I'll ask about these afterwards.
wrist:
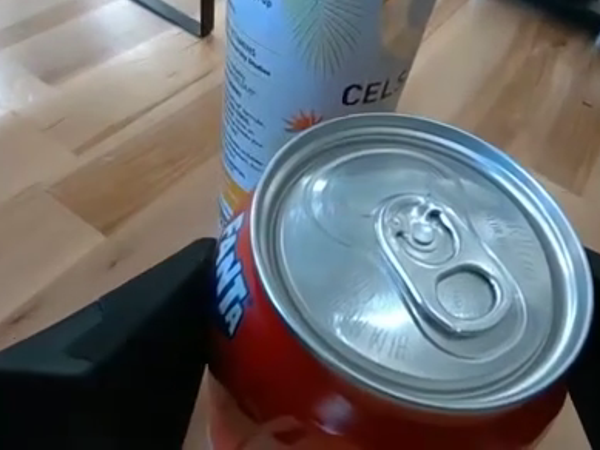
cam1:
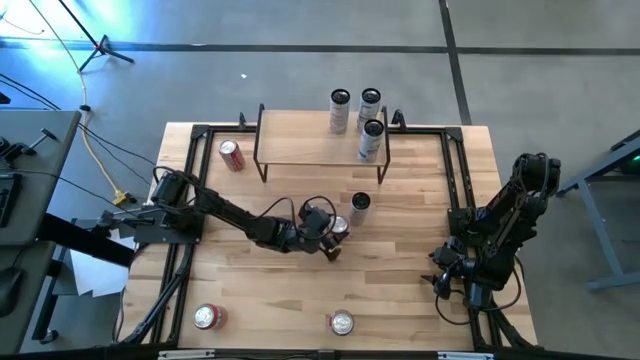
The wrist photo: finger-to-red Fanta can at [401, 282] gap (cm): 3.1
